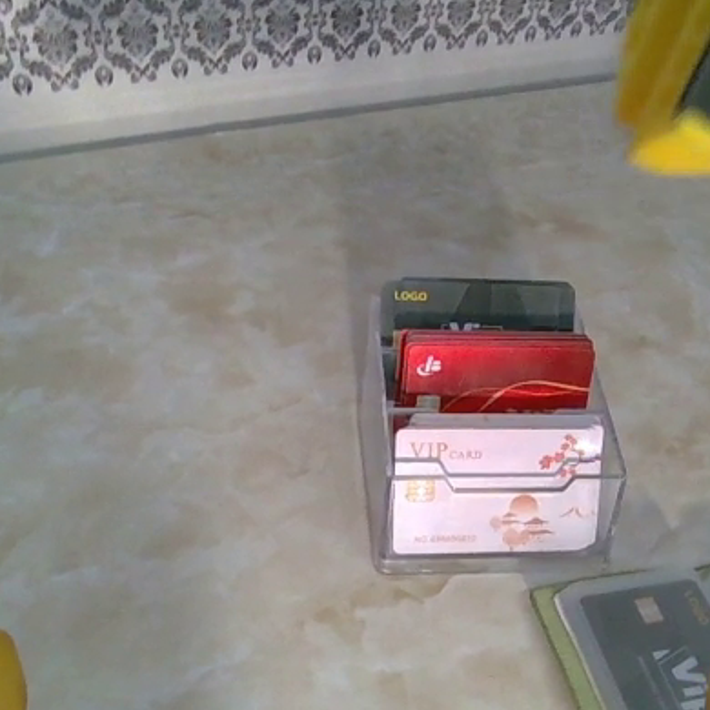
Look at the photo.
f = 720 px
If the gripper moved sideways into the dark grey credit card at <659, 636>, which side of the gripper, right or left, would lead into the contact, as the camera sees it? Right
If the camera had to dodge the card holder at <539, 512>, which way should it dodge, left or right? Left
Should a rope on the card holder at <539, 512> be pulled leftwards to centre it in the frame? Yes
